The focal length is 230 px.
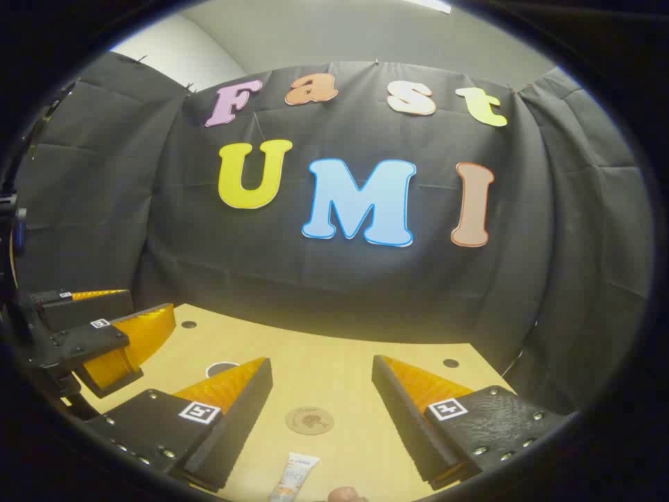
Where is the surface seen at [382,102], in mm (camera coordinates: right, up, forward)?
(195, 650, 667)

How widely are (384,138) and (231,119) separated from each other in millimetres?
674

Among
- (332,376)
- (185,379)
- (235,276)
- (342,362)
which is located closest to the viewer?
(185,379)

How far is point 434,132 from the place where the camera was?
63.8 centimetres

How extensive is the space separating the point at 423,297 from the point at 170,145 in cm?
135.9

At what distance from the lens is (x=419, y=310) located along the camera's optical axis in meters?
0.688

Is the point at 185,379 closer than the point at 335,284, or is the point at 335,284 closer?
the point at 185,379

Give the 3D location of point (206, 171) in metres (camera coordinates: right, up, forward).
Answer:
(-0.536, 0.391, 0.782)

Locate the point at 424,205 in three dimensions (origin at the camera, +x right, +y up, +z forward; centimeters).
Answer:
(28.5, 16.4, 65.3)

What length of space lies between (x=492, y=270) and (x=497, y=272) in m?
0.025

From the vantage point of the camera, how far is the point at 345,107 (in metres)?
0.697

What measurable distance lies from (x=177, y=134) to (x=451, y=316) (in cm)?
152.0

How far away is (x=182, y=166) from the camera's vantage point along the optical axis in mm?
797

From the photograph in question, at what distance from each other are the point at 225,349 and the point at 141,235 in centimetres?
79.4

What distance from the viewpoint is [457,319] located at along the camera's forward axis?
668 millimetres

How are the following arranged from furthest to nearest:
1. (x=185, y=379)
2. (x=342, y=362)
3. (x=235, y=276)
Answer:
(x=235, y=276)
(x=342, y=362)
(x=185, y=379)

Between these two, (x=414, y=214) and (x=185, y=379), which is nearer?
(x=185, y=379)

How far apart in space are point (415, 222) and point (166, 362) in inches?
32.76

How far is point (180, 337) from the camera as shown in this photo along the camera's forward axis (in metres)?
0.501

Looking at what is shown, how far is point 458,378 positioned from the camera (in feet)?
1.412

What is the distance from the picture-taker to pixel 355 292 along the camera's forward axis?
2.371ft

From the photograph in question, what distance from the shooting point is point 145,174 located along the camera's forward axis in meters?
0.712
